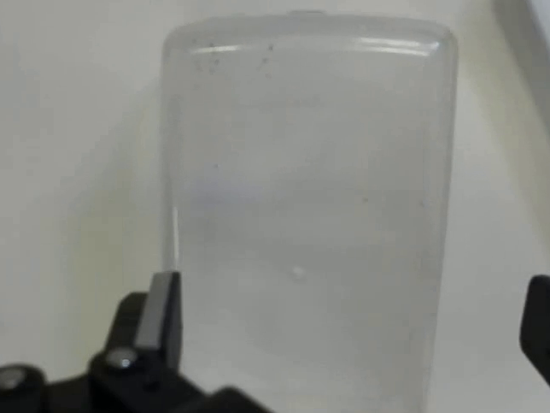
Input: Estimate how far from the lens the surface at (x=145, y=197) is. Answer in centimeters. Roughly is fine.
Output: 24 cm
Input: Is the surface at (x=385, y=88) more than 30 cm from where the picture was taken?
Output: no
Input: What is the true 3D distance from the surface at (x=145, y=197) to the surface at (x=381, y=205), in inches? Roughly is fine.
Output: 4 in
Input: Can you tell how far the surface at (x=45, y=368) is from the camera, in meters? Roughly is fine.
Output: 0.26 m
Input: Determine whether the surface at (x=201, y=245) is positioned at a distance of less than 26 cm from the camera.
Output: yes
